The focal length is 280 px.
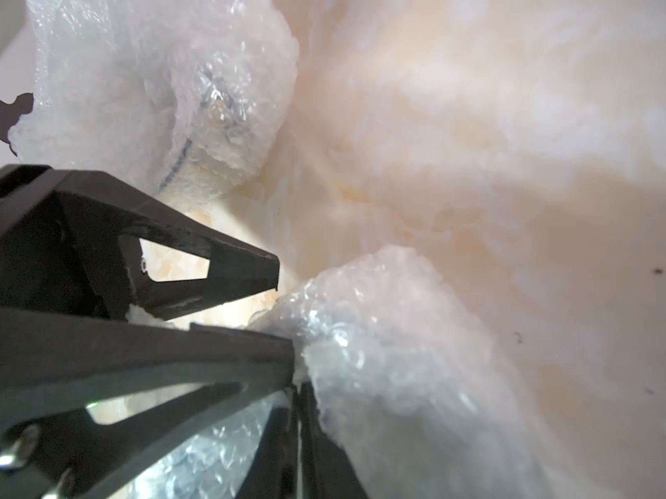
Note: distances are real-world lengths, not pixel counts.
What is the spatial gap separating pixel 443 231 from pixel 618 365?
6.1cm

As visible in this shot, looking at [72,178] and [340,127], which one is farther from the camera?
[340,127]

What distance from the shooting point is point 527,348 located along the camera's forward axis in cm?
10.4

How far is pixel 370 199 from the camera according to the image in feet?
0.448

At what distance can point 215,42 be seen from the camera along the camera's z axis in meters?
0.106

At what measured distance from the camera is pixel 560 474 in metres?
0.096

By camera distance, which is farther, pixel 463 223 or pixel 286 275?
pixel 286 275

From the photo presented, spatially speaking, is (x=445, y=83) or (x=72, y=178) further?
(x=445, y=83)

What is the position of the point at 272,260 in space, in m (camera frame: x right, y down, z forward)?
(-0.027, 0.004, 0.119)

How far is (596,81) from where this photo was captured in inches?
3.94

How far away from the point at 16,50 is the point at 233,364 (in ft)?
1.887

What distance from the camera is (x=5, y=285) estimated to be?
6.5cm

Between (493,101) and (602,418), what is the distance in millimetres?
104

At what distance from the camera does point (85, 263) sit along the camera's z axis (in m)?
0.098

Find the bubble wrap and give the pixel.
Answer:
[377,345]

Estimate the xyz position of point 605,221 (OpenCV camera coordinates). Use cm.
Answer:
(8.4, -0.8, 9.7)

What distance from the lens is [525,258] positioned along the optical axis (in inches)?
4.19

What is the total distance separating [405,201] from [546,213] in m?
0.048
